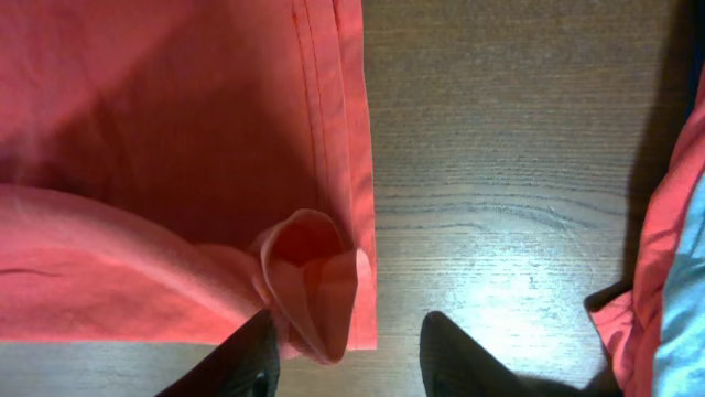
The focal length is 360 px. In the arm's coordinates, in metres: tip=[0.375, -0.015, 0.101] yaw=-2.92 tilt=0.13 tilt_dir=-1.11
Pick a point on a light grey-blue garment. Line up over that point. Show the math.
Light grey-blue garment: pixel (679, 363)
Where the gripper would land: (356, 203)
Error right in the picture ≈ 0.177 m
Error up in the picture ≈ -0.080 m
Picture right, in the arm's axes = (cos(yaw), sin(yaw)) = (cos(-2.92), sin(-2.92)) = (-0.976, -0.220)
Picture up, in the arm's axes = (-sin(yaw), cos(yaw)) = (0.220, -0.976)
Move = error right × picture right + error up × picture up = 0.177 × (-0.976, -0.220) + (-0.080) × (0.220, -0.976) = (-0.190, 0.039) m
New position = tip + move = (0.375, -0.015) + (-0.190, 0.039) = (0.185, 0.024) m
Length of the move = √((-0.190)² + 0.039²) = 0.194 m
Lined up before the move (within 0.02 m)? 0.194 ≥ 0.02, so no
